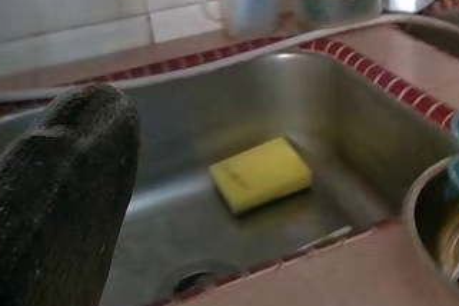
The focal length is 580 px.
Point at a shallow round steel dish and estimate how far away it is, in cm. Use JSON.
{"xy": [443, 225], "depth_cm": 30.4}
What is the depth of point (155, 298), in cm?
50.8
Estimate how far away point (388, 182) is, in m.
0.54
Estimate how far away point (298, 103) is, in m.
0.64
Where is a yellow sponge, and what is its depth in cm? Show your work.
Location: (269, 172)
Edges: (221, 192), (301, 158)
Apparent size = sqrt((301 - 221)^2 + (192 - 158)^2) = 87 px
Actual size: about 9.5 cm
Distance = focal length * actual size / apparent size = 580 * 9.5 / 87 = 63.3 cm
